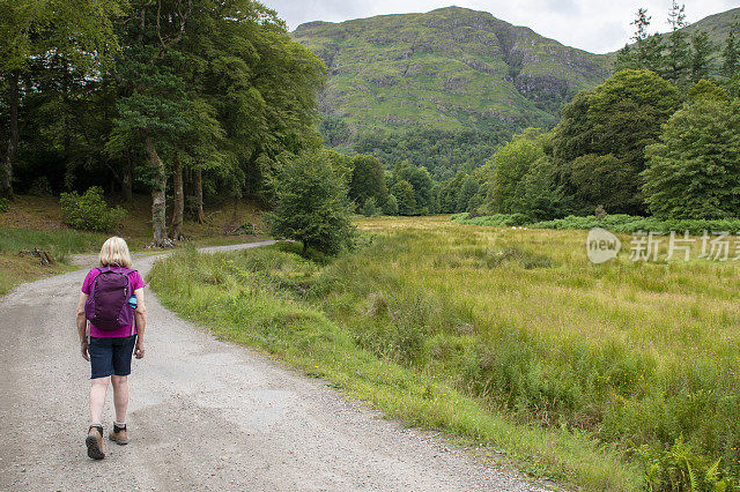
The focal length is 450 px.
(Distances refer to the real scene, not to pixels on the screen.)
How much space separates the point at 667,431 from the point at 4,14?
22279mm

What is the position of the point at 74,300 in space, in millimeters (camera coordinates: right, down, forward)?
(-7179, 1339, 11106)

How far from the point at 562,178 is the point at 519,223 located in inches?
256

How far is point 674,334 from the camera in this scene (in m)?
8.06

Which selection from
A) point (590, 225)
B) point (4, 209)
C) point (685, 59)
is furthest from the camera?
point (685, 59)

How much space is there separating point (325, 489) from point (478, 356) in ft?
15.0

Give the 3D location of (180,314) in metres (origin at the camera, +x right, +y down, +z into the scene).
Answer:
(-4.18, 1.53, 10.07)

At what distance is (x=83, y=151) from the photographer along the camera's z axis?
1115 inches

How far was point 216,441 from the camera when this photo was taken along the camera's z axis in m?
4.38

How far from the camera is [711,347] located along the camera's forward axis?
7.19 meters

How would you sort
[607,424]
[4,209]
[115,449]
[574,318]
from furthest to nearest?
[4,209], [574,318], [607,424], [115,449]

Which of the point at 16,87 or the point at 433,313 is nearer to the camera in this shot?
the point at 433,313

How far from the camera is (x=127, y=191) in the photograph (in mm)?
31009

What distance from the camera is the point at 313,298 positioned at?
513 inches

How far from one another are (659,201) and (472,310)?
102ft

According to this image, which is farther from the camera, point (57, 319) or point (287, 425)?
point (57, 319)

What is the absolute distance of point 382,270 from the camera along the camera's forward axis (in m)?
15.3

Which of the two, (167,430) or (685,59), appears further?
(685,59)

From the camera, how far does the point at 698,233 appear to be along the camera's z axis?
94.0 feet

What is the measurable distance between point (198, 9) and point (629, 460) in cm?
2878

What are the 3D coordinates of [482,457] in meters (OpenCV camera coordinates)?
(1.06, 1.99, 4.19)

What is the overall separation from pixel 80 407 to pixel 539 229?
125 ft

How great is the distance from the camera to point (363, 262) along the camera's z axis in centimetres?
1734
